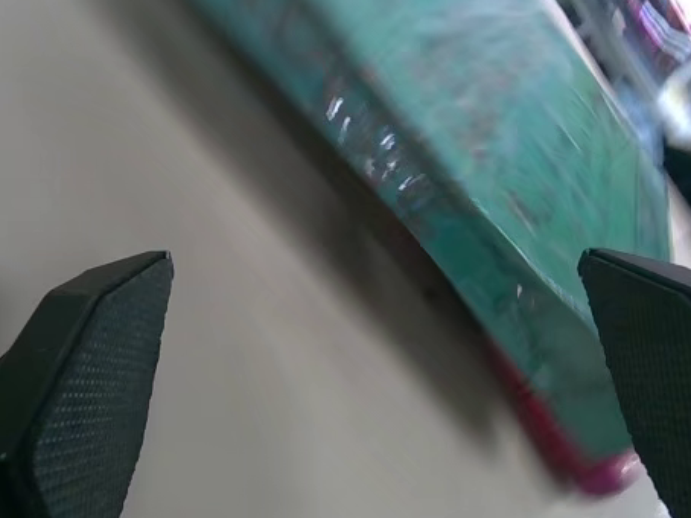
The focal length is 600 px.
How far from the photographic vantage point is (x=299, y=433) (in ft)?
0.44

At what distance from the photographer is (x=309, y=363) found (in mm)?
145

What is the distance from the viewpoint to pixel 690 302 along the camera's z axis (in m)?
0.07

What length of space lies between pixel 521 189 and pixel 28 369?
0.14 m

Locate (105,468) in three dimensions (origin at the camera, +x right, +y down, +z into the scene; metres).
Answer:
(-0.029, 0.025, 0.071)

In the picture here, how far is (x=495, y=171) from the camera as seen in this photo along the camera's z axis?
16.8 cm

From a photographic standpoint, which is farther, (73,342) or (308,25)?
(308,25)

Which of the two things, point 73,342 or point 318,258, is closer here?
point 73,342

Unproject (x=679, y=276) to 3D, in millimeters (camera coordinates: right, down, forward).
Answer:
(45, 2, 82)

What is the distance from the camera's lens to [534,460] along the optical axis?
20.7 cm

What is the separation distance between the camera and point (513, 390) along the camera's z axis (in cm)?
21.3

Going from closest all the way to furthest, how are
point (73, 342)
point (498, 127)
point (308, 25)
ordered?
point (73, 342) < point (308, 25) < point (498, 127)

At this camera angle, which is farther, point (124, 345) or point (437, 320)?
point (437, 320)

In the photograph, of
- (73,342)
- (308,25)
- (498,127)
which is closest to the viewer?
(73,342)

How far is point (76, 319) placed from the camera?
2.77 inches

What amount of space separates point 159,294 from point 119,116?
5.6cm

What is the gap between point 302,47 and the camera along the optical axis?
0.14 metres

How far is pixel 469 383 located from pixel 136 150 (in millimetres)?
125

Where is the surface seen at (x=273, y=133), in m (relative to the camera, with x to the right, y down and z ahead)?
(-0.021, -0.036, 0.168)

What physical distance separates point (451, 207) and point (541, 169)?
5.4 cm

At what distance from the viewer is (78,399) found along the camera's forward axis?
6.5cm

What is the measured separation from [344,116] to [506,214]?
0.167ft
